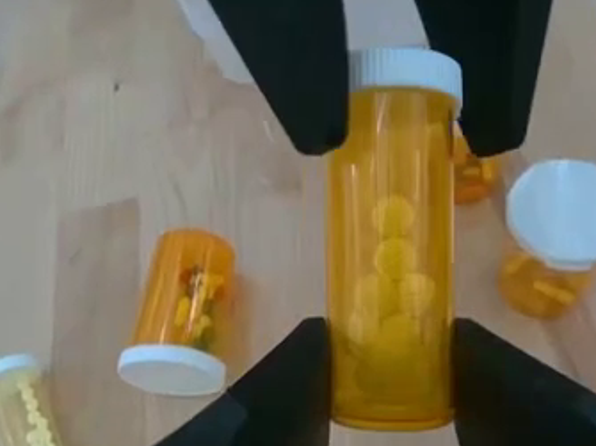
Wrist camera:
Actual length of the slim bottle at (392, 164), please. Reply in plain English.
6.2 cm or so.

What's the grasp width for the slim bottle at (392, 164)? Reply in plain English.
It measures about 2.1 cm.

how far away is the slim bottle at (392, 164) from the camera in this shot
Reply in plain English.
I'd estimate 9.5 cm.

